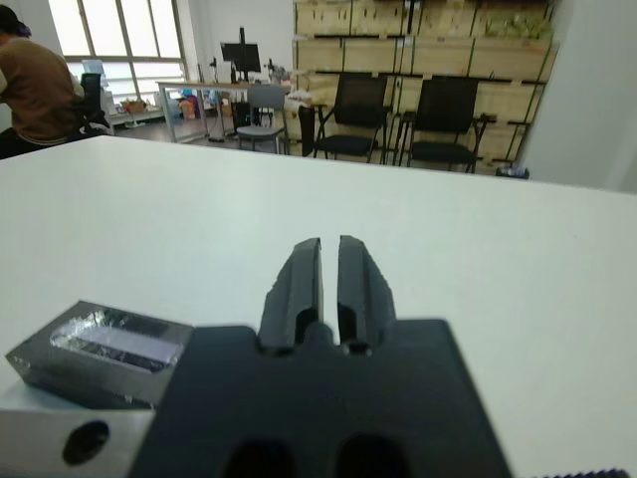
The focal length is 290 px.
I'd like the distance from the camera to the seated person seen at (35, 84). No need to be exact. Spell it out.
one hundred sixty-two centimetres
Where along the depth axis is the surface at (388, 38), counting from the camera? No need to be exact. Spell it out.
two hundred sixty centimetres
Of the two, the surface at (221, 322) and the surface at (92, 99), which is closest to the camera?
the surface at (221, 322)
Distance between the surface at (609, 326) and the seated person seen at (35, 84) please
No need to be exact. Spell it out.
two hundred fifty-nine centimetres
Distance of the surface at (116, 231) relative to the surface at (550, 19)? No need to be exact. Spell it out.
three hundred twenty centimetres
